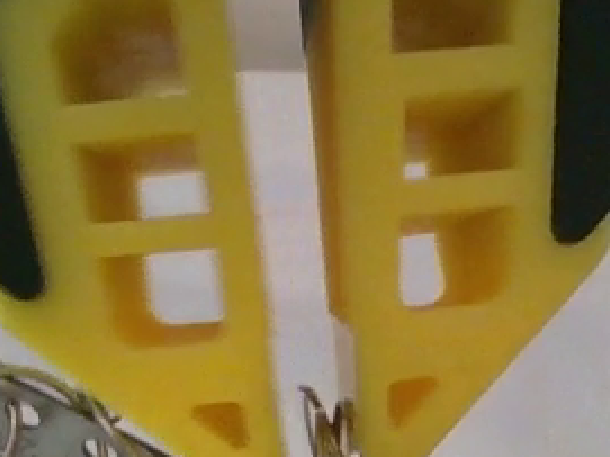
> From this vantage point, how far off is the point at column 295, row 86 (m)? Reply in plain English.
That's 0.642 m.
> The point at column 37, row 262: more than 0.2 m from the lens or not?
no
> Of the point at column 512, row 136 and the point at column 264, row 251, which has the smaller depth? Reply in plain English.
It's the point at column 512, row 136.
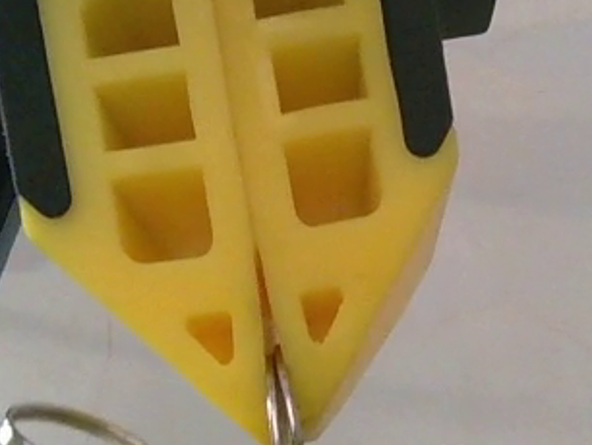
> From this vantage point, how far off is the point at column 244, row 397 (m)? Reply in plain English.
That's 0.085 m.
> The point at column 28, row 177: more than 0.056 m from the lens or not?
yes
> Of the point at column 478, row 105 and the point at column 527, row 316, which has the smaller depth? Reply in plain English.
It's the point at column 527, row 316.
